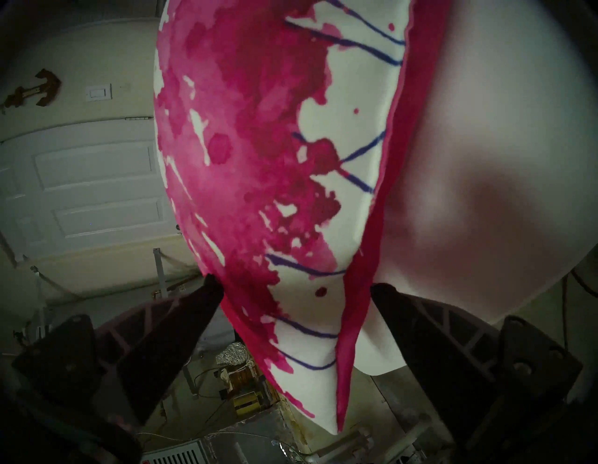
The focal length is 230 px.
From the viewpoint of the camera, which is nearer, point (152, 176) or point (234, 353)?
point (152, 176)

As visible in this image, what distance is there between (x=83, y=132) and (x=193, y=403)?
5.958 ft

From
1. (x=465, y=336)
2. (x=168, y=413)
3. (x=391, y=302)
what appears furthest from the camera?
(x=168, y=413)

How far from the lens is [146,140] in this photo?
39.85 inches

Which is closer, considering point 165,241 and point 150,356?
point 150,356

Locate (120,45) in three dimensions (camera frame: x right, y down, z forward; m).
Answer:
(-0.682, -0.712, 0.657)

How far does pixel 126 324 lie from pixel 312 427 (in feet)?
4.703

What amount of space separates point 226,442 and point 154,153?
156.8 cm

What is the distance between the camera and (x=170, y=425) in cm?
129.1

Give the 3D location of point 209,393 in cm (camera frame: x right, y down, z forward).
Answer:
(-63.9, 118.4, 149.2)

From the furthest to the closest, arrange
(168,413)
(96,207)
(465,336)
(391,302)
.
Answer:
1. (168,413)
2. (96,207)
3. (391,302)
4. (465,336)

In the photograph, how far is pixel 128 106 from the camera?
84.5cm

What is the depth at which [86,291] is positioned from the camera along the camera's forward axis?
1402 mm

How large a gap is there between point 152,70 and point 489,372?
1205 mm

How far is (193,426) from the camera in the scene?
1.310 meters

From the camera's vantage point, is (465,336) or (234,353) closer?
(465,336)

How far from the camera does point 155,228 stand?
1406 millimetres

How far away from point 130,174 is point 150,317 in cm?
135.1

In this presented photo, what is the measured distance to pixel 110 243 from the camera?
1.310m

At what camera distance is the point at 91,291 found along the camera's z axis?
1.428 meters

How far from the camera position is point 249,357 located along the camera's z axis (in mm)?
1456

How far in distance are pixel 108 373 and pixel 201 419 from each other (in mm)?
1925

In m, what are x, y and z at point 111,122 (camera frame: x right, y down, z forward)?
(-0.839, -0.483, 0.870)
